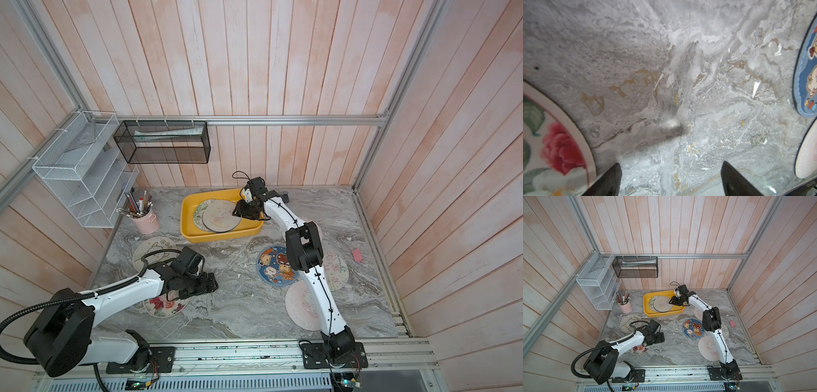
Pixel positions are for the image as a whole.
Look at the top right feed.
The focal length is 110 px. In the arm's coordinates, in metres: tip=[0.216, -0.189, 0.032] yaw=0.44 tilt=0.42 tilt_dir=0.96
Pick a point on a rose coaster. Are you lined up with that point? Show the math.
Rose coaster: at (539, 148)
Where the gripper would land: (665, 151)
Error right in the image: about -0.089 m
Error up in the image: about 0.025 m
Image right, in the arm's axes = (cos(yaw), sin(yaw)) = (cos(0.44), sin(0.44)) = (0.905, 0.426)
Image up, in the arm's axes = (-sin(yaw), cos(yaw)) = (-0.426, 0.905)
Move = error right * image right + error up * image up = -0.089 * (0.905, 0.426) + 0.025 * (-0.426, 0.905) = (-0.091, -0.015) m
Target = tip + move = (0.216, -0.189) + (-0.091, -0.015) = (0.125, -0.204) m
Distance to move = sqrt((-0.091)^2 + (-0.015)^2) = 0.092 m
Lined up (within 0.02 m)? 0.092 >= 0.02, so no
